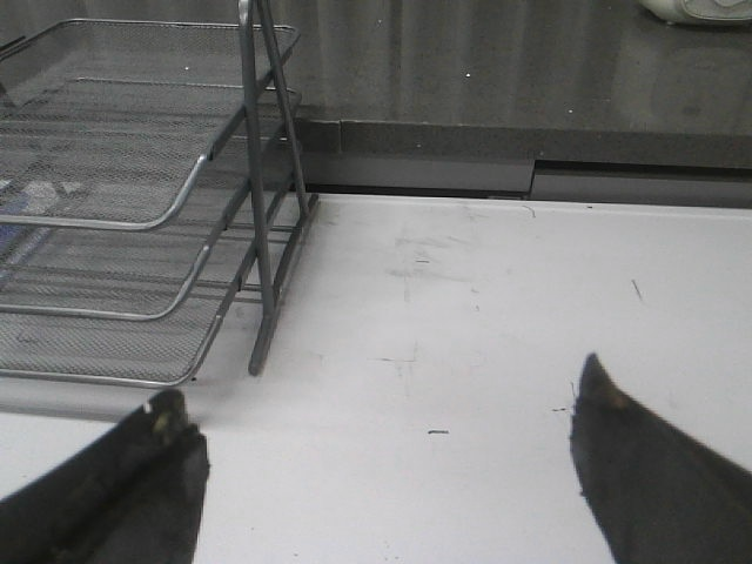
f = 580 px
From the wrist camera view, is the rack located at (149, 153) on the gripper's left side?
Yes.
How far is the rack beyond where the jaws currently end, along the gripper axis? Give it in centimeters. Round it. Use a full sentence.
Along where the gripper points, the separation between its tips and the rack is 35cm.
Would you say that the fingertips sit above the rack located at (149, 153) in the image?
No.
